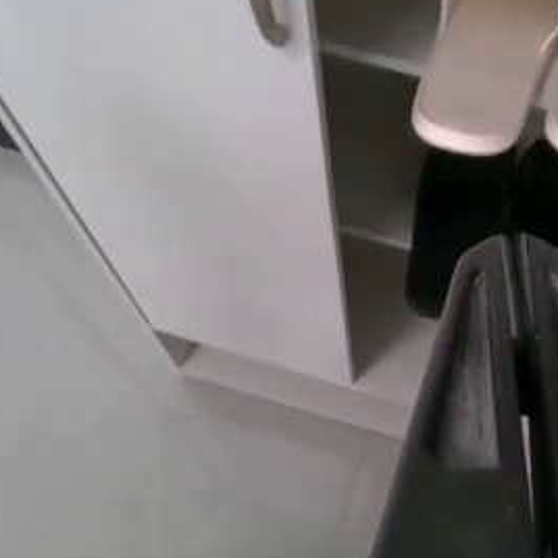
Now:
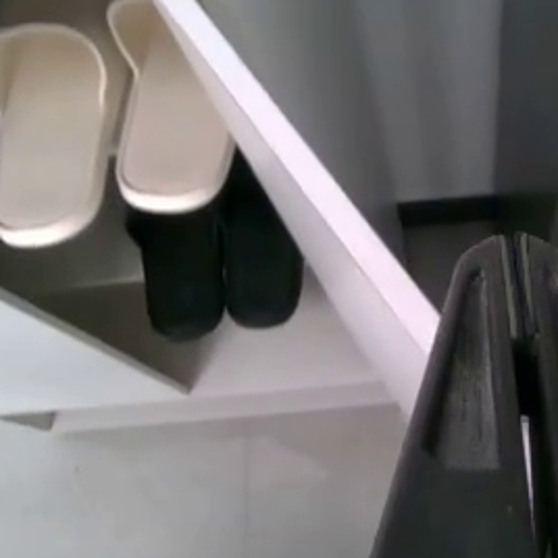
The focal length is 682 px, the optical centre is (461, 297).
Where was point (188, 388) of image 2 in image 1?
[357, 375]
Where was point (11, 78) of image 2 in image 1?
[459, 0]
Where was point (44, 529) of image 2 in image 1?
[131, 466]
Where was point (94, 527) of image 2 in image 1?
[180, 483]
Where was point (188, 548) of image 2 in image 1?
[263, 542]
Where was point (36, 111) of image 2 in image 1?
[480, 35]
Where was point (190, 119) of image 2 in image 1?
out of view
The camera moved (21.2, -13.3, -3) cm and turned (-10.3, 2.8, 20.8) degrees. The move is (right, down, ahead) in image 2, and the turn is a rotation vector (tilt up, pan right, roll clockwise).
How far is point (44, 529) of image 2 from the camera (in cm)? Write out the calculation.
Same point in image 1: (131, 466)
Lens distortion: small
With the camera's turn undone = (131, 466) rotated by (10.3, -2.8, -20.8) degrees = (164, 454)
Parallax in x = 164 - 44 = 120 px
Pixels from centre = 164 - 461 = -297 px
Depth = (focal length × move right - pixels from centre × move ahead) / parallax = (682 × 21.2 - (-297) × (-3)) / 120 = (14458.4 - 891) / 120 = 13567.4 / 120 = 113.1 cm
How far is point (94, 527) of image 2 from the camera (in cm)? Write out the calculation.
Same point in image 1: (180, 483)
Lens distortion: small
With the camera's turn undone = (180, 483) rotated by (10.3, -2.8, -20.8) degrees = (216, 451)
Parallax in x = 216 - 94 = 122 px
Pixels from centre = 216 - 461 = -245 px
Depth = (focal length × move right - pixels from centre × move ahead) / parallax = (682 × 21.2 - (-245) × (-3)) / 122 = (14458.4 - 735) / 122 = 13723.4 / 122 = 112.5 cm
